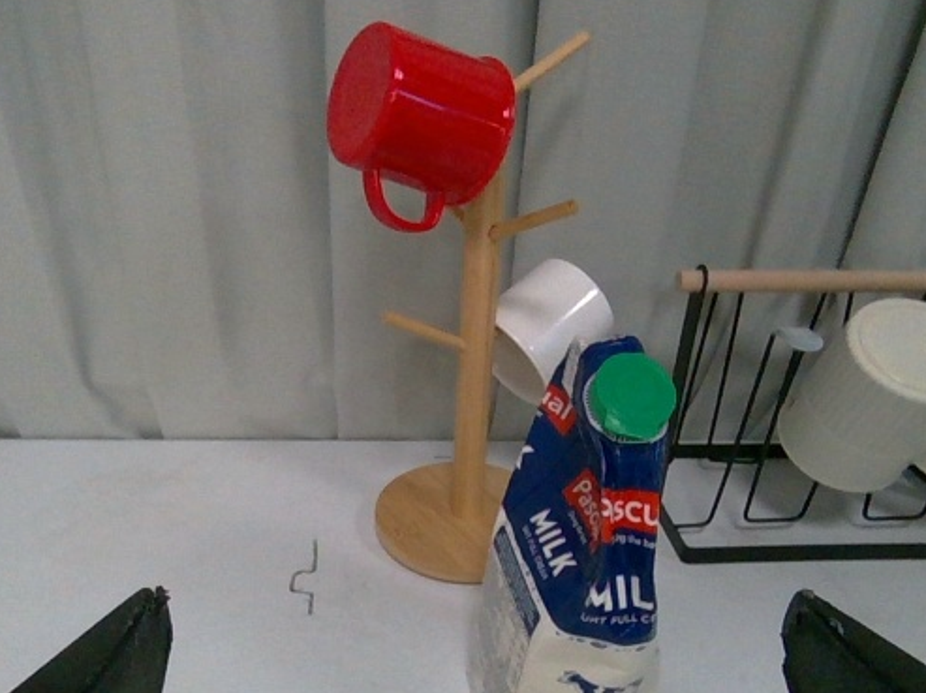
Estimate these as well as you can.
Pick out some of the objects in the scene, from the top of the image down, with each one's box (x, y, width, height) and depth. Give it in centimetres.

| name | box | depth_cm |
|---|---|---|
| red mug | [327, 23, 188, 208] | 32.6 |
| wooden mug tree | [376, 32, 214, 552] | 50.3 |
| white mug | [492, 259, 122, 147] | 44.5 |

